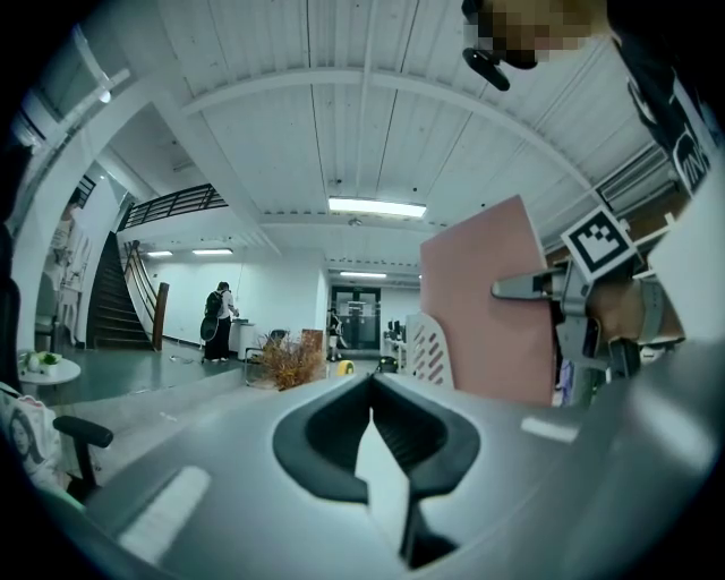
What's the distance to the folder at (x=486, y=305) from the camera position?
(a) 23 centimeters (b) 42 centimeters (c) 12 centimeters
(a) 23 centimeters
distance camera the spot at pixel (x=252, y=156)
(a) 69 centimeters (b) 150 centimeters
(b) 150 centimeters
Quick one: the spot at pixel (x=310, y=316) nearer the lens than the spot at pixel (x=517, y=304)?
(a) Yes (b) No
(b) No
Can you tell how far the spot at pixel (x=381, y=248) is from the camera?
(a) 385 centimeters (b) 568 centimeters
(a) 385 centimeters
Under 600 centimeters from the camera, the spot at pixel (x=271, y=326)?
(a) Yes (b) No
(a) Yes
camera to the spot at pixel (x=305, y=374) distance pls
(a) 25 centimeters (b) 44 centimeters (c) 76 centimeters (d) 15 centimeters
(b) 44 centimeters
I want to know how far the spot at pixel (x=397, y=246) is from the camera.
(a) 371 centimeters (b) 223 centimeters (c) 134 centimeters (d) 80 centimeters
(a) 371 centimeters
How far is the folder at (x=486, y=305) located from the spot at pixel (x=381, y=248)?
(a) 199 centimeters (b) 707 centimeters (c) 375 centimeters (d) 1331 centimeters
(c) 375 centimeters
